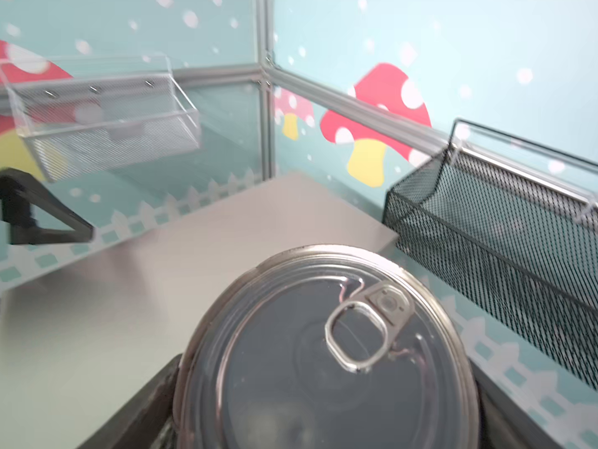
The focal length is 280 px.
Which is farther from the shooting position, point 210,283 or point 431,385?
point 210,283

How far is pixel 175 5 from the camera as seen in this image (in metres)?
0.571

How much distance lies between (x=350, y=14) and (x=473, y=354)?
26.48 inches

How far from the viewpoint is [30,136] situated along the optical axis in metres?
0.422

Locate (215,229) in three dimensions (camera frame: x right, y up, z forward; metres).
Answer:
(-0.103, -0.005, 0.363)

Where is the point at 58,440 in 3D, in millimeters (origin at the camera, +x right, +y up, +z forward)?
(-159, -134, 206)

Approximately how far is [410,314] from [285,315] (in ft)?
0.132

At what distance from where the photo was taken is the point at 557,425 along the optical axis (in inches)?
18.24

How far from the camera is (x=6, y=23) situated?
0.463m

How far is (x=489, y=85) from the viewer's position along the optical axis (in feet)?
1.225

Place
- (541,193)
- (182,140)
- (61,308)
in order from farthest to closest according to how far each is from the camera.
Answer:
1. (182,140)
2. (541,193)
3. (61,308)

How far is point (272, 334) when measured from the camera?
92 millimetres

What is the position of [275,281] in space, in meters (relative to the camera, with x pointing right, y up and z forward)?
(-0.008, -0.018, 0.099)

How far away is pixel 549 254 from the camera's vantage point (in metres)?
0.368

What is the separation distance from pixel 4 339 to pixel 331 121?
1.948ft

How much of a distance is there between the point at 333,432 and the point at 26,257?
2.675 ft

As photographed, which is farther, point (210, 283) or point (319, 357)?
point (210, 283)

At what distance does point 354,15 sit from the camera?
0.502 m

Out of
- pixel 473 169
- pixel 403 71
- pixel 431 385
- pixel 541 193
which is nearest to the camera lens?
pixel 431 385

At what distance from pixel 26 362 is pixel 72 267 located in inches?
3.69

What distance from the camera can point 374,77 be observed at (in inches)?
20.28

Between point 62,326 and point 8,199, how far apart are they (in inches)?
4.80

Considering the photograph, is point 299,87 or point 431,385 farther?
point 299,87
